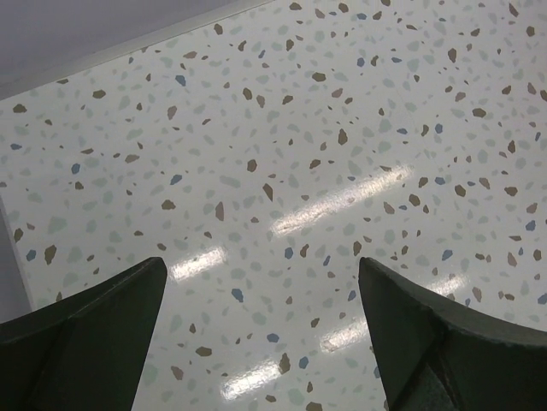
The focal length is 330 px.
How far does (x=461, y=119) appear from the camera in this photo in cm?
50.5

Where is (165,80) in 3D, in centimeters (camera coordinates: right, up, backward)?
(-17.2, 19.2, -50.1)

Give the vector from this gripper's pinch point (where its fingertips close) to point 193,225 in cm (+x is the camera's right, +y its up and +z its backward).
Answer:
(-11.1, 0.0, -31.7)

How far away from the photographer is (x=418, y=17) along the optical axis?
1.749 ft

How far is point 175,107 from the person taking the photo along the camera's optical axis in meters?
0.494

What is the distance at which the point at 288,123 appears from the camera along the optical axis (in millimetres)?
495

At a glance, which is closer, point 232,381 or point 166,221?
point 232,381

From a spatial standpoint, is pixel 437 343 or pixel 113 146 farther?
pixel 113 146

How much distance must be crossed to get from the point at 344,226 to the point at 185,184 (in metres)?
0.235

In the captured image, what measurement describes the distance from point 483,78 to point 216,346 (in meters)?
0.564

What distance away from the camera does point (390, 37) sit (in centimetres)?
52.5

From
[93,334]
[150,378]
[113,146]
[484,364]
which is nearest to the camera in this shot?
[484,364]

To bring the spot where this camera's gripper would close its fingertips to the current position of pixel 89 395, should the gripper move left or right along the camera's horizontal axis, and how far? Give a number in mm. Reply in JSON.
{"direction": "left", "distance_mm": 42}

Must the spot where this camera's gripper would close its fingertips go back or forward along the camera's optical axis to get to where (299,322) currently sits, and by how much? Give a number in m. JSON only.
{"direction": "forward", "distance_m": 0.299}

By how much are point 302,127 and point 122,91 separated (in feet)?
0.901

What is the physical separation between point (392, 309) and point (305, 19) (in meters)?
0.536

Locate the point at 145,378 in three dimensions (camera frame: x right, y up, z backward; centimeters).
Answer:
(-17.4, -22.0, -42.9)

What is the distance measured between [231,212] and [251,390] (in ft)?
0.772

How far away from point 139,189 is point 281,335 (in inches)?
11.09

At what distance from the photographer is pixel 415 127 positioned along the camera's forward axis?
500 millimetres

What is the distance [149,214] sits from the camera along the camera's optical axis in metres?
0.466

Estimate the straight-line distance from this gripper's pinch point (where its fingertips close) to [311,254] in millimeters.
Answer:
322

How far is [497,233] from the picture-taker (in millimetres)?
476

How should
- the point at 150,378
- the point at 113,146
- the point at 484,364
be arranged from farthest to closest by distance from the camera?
the point at 113,146 > the point at 150,378 > the point at 484,364

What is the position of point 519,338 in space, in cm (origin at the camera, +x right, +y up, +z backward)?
(4.6, -2.5, -6.3)

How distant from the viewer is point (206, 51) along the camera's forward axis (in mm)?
511

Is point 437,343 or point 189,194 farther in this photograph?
point 189,194
